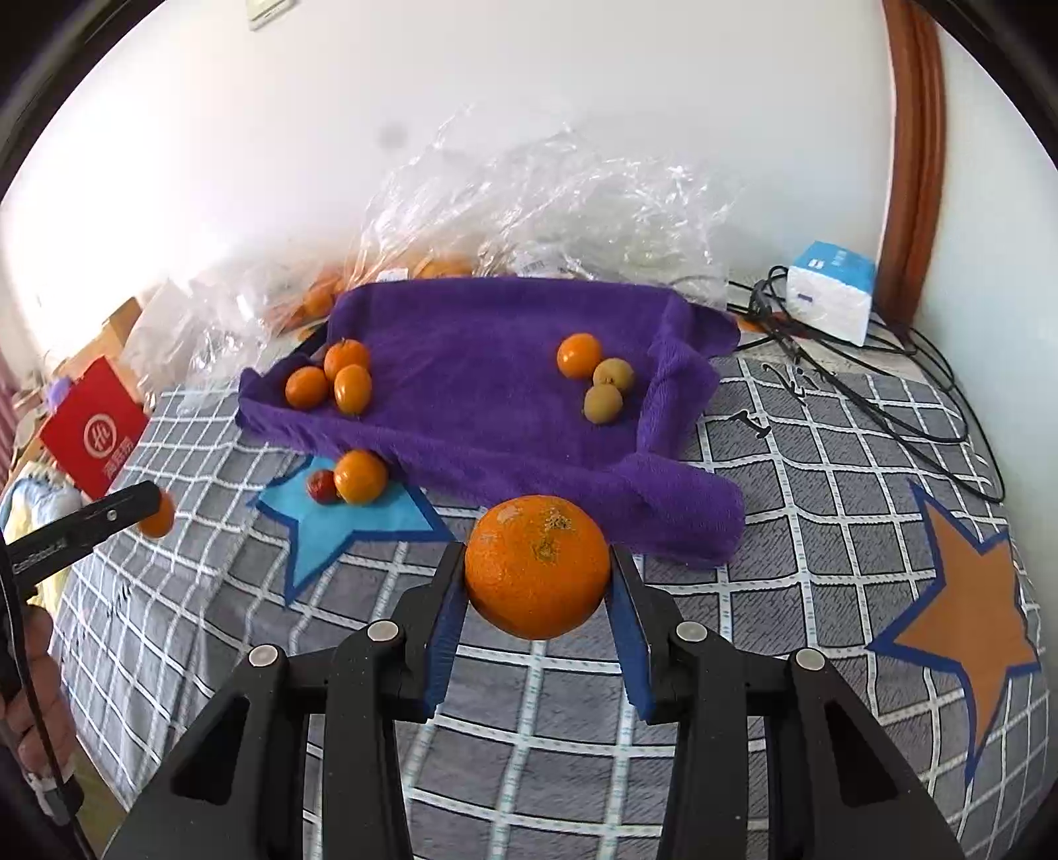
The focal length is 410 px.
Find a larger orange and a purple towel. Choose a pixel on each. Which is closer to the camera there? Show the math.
Larger orange: pixel (537, 576), depth: about 9.8 cm
Purple towel: pixel (477, 371), depth: about 31.1 cm
Comparison: 9.8 < 31.1
Answer: larger orange
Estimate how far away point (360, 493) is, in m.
0.229
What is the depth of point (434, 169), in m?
0.359
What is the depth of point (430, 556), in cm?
21.2
